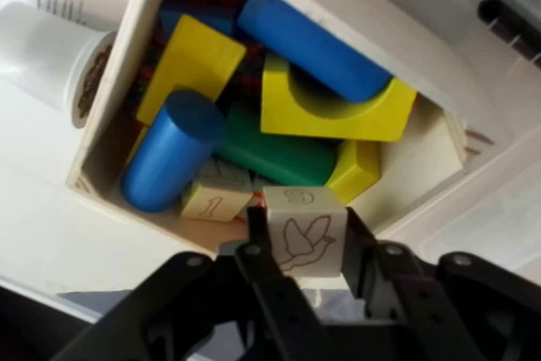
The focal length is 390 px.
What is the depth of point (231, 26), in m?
0.16
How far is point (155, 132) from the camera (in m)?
0.17
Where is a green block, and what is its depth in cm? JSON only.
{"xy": [274, 151], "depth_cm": 19.4}
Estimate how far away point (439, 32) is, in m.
0.18
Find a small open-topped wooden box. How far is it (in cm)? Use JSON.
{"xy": [425, 145], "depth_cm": 16.5}
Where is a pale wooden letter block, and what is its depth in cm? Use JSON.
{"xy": [307, 243], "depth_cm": 15.0}
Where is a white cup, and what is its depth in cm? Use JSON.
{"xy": [30, 54], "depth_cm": 16.9}
